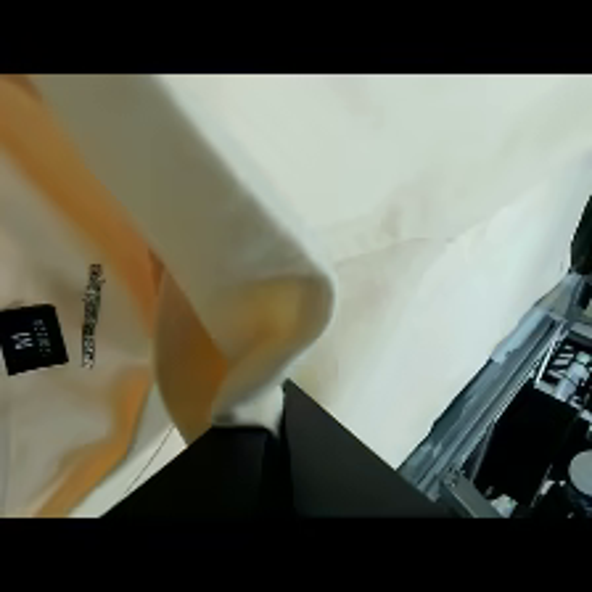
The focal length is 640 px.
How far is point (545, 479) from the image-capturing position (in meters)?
0.748

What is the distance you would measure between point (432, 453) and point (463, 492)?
52 mm

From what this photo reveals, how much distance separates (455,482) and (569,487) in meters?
0.173

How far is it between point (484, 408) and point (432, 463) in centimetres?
11.7

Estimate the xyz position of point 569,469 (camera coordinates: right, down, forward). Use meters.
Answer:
(0.335, 0.186, 0.725)

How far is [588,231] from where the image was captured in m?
0.820

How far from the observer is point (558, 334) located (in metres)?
0.881

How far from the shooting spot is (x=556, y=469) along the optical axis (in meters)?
0.741

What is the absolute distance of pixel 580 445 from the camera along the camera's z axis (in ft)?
2.407

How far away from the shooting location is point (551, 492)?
75.0 centimetres

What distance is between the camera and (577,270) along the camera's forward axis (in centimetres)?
86.7

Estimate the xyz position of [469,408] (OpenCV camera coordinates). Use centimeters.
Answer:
(21.4, 11.4, 70.5)

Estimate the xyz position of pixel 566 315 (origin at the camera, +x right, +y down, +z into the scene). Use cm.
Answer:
(45.6, 1.5, 99.5)

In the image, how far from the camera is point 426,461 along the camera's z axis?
0.635 m

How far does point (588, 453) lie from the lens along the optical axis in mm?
722

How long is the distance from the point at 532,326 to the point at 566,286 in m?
0.151
